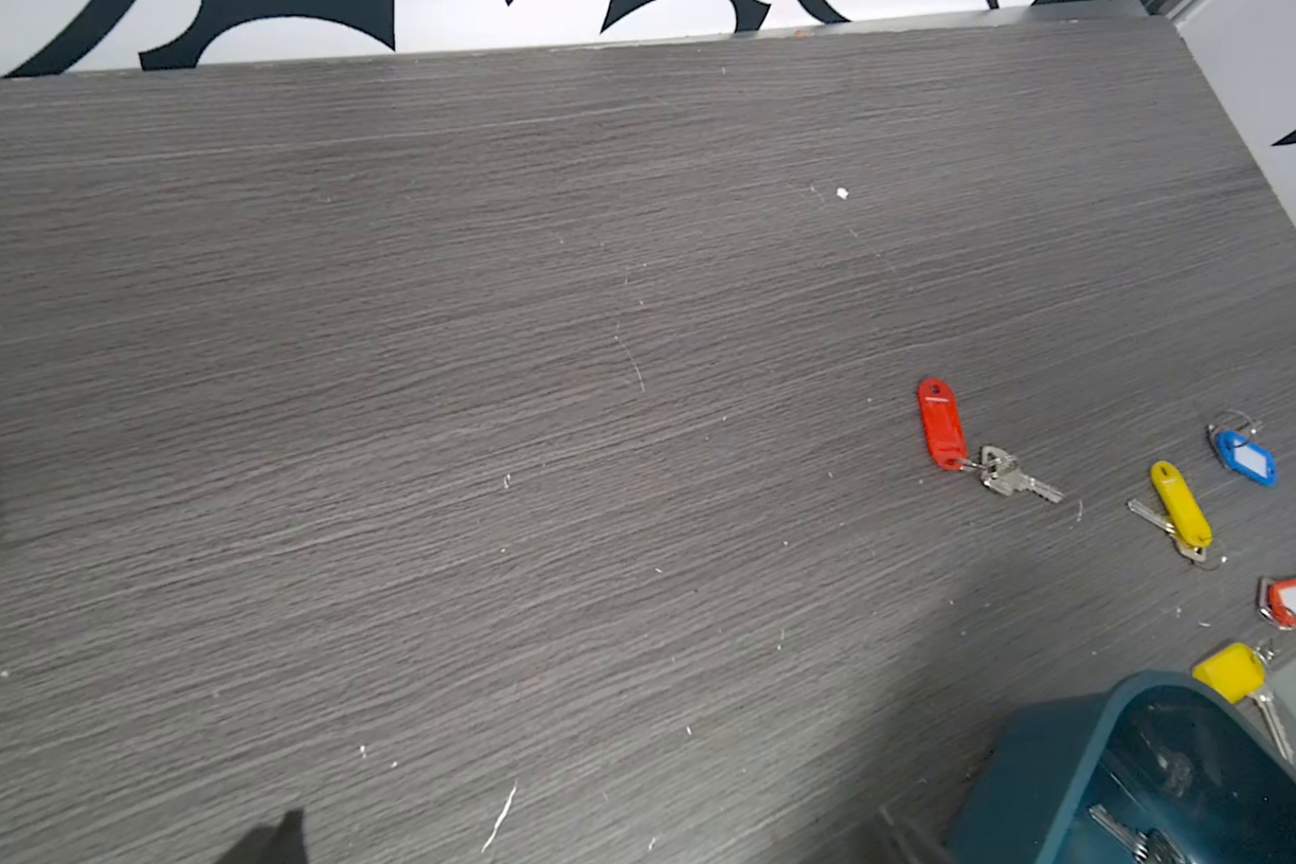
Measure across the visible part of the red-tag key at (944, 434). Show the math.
Actual span ≈ 4.9 cm
Opposite edges: (931, 378), (953, 470)
Span in the image = √((953 - 931)² + (470 - 378)²) = 95 px
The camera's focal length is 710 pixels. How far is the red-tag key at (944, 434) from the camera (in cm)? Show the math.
Distance = focal length · actual span / span in the image = 710 · 4.9 / 95 = 36.6 cm
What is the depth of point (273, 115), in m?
0.348
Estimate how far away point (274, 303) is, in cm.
31.4
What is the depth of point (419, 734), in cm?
27.0
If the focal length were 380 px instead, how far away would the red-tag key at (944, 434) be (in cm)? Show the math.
Distance = focal length · actual span / span in the image = 380 · 4.9 / 95 = 19.6 cm
